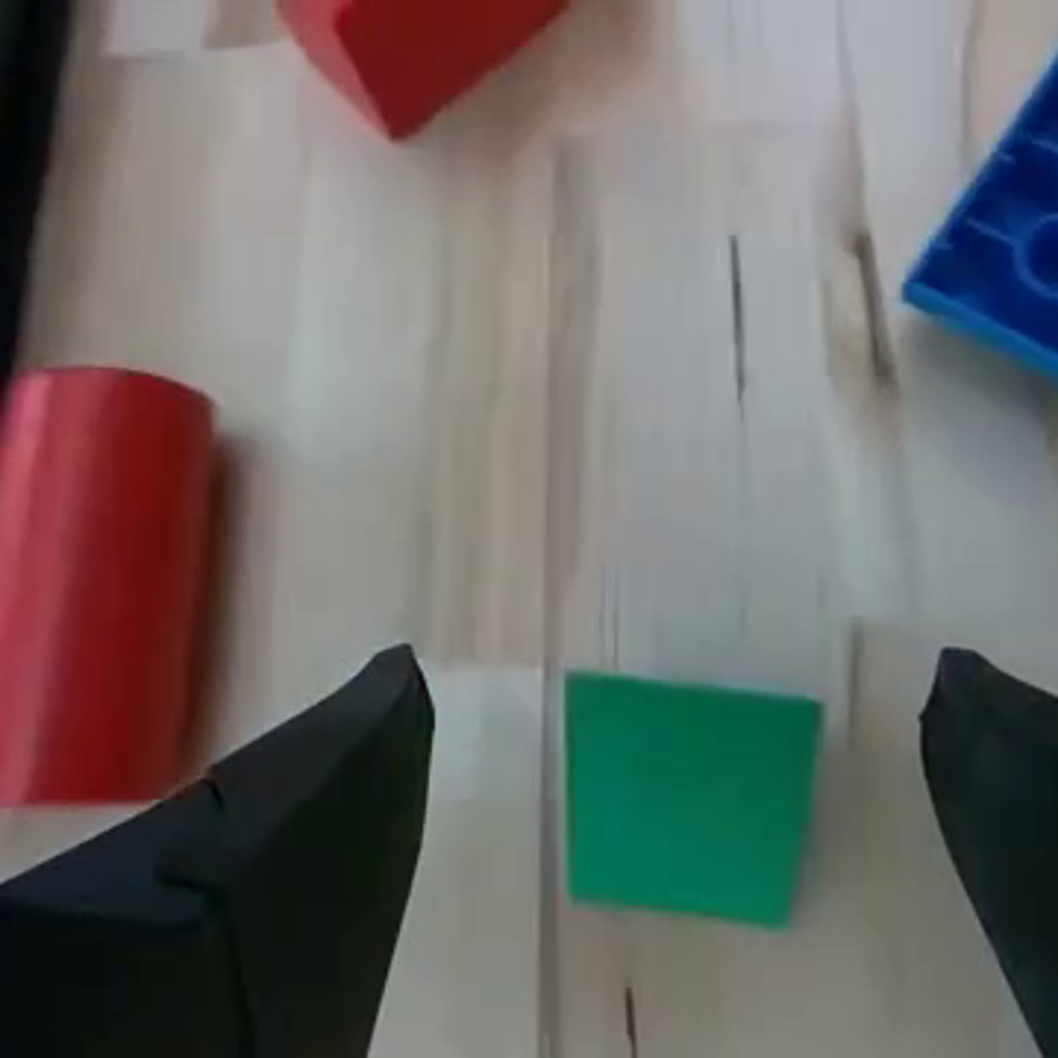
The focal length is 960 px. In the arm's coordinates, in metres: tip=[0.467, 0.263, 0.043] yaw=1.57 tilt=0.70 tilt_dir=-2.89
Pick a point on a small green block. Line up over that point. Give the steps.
Small green block: pixel (692, 794)
Going straight down, the gripper lands at: (675, 707)
Gap right in the picture ≈ 0.000 m
Gap up in the picture ≈ -0.010 m
Picture right, in the arm's axes = (cos(yaw), sin(yaw)) = (cos(1.57), sin(1.57)) = (0.001, 1.000)
Picture up, in the arm's axes = (-sin(yaw), cos(yaw)) = (-1.000, 0.001)
Move = gap right × picture right + gap up × picture up = 0.000 × (0.001, 1.000) + (-0.010) × (-1.000, 0.001) = (0.010, 0.000) m
Target = tip + move = (0.467, 0.263) + (0.010, 0.000) = (0.477, 0.263) m
Length of the move = √(0.010² + 0.000²) = 0.010 m
Lined up before moving (within 0.02 m)? 0.010 < 0.02, so yes
